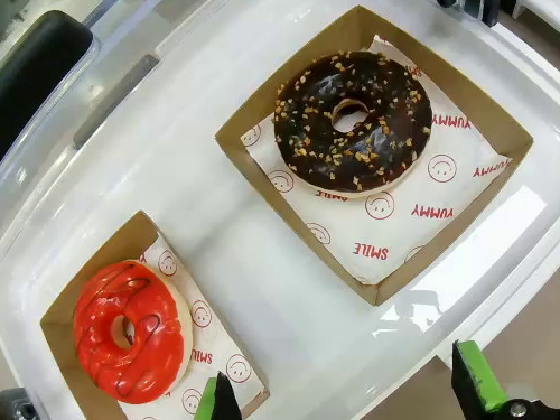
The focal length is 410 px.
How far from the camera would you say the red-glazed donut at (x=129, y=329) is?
0.259 m
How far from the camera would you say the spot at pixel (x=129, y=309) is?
0.247 m
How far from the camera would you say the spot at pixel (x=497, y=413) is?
0.087 m
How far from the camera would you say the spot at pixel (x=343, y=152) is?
0.219 m
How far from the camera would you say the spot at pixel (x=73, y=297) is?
0.269 m
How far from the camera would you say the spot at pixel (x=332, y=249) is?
0.230 m
